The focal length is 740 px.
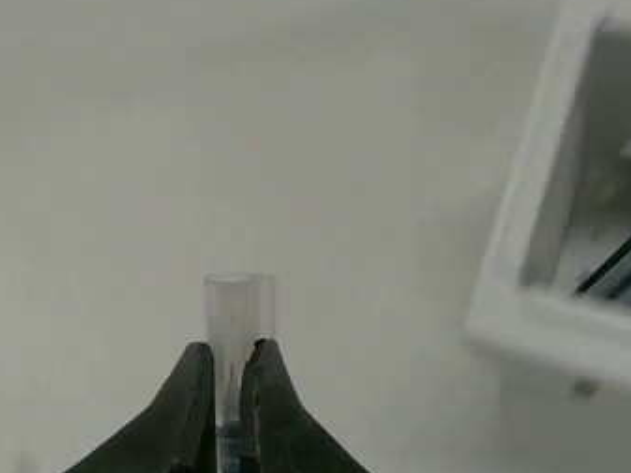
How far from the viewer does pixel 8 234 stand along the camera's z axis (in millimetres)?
408

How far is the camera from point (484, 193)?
33.0 centimetres

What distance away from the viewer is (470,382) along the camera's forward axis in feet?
1.015

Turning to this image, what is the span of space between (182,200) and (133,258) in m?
0.039

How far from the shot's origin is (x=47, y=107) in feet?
1.397

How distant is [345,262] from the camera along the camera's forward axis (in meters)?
0.341

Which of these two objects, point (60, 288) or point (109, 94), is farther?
point (109, 94)

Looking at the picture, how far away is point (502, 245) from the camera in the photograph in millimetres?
191

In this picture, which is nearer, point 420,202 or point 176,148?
point 420,202

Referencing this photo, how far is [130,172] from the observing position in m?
0.393

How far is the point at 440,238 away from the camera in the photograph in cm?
33.1

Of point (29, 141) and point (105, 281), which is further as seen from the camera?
point (29, 141)

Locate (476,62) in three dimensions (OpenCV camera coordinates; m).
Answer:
(0.074, -0.080, 0.350)

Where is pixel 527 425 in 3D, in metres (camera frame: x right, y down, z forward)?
(0.084, 0.075, 0.298)

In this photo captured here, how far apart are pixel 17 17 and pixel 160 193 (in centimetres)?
17.1

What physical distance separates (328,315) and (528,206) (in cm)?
15.9
